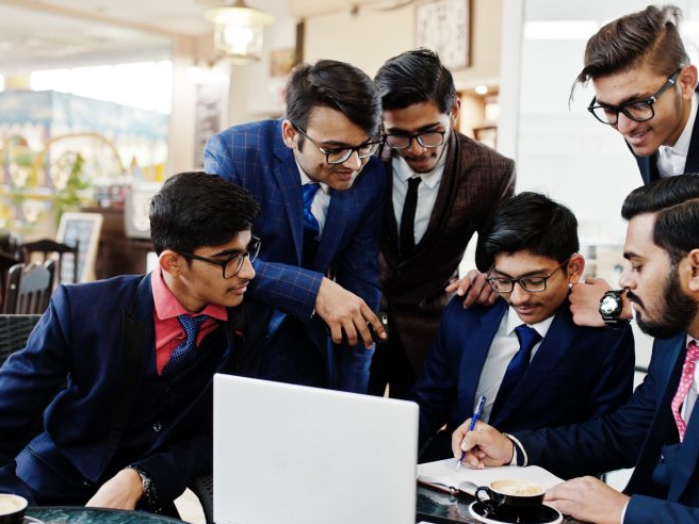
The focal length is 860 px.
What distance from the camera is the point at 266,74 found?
948cm

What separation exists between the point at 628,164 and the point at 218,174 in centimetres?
183

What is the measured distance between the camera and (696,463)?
1479mm

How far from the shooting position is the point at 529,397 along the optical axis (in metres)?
1.97

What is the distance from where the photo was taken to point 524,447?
1780 mm

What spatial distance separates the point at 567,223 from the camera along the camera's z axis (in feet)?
6.73

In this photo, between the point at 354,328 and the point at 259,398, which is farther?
the point at 354,328

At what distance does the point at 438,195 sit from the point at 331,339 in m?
0.54

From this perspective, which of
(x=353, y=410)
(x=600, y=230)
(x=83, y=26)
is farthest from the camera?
(x=83, y=26)

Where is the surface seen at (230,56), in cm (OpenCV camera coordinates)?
(-92, -159, 668)

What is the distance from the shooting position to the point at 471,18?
22.4ft

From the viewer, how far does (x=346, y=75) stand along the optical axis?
199 centimetres

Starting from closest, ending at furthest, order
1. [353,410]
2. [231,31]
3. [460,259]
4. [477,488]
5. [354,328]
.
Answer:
1. [353,410]
2. [477,488]
3. [354,328]
4. [460,259]
5. [231,31]

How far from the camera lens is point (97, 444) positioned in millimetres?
1783

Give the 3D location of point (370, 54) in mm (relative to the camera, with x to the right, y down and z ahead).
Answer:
(194, -1916, 7958)

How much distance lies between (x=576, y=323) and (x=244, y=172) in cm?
89

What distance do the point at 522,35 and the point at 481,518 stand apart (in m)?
2.72

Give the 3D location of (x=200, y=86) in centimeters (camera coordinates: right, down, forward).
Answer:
(-173, -205, 1010)

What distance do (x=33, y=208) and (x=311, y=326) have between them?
318 inches

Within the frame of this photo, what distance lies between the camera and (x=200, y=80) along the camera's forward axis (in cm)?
993

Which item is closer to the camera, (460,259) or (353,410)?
(353,410)

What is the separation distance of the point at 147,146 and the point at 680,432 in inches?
371
